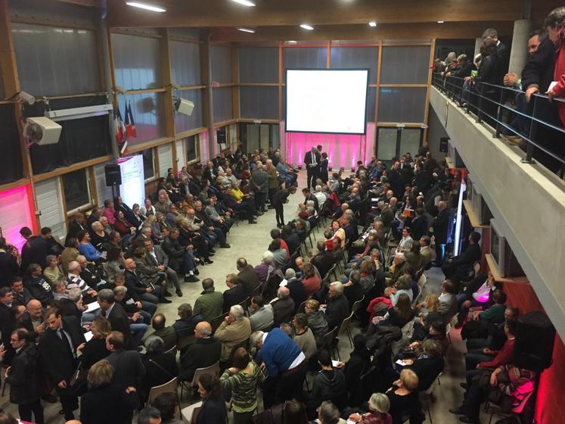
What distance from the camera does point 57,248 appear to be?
297 inches

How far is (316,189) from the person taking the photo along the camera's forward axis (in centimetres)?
1180

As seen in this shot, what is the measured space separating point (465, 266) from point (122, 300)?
5.34 metres

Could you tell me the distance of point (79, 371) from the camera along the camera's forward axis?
484cm

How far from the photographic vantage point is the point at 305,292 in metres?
6.38

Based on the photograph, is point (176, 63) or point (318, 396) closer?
point (318, 396)

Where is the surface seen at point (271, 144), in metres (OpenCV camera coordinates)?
(-0.48, -2.84, 18.91)

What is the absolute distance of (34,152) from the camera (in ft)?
26.6

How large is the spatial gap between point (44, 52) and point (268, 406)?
7.48 metres

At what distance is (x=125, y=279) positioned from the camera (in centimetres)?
684

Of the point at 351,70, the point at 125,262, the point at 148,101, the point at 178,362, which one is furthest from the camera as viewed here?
the point at 351,70

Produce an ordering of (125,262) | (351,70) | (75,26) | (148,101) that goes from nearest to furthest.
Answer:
1. (125,262)
2. (75,26)
3. (148,101)
4. (351,70)

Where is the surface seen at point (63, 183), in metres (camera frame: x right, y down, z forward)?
(-4.45, -0.57, 9.03)

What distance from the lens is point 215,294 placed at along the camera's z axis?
5.96 meters

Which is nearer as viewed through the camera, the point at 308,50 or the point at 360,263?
the point at 360,263

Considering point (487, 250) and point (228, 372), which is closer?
point (228, 372)

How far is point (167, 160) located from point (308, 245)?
547 centimetres

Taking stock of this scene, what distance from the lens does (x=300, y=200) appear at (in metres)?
14.2

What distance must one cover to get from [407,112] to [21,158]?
44.1 feet

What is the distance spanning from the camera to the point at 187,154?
14719mm

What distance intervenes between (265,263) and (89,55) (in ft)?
20.4

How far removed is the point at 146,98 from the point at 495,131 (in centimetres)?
959

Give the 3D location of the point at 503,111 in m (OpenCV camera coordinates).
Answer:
(2.53, -1.15, 5.10)
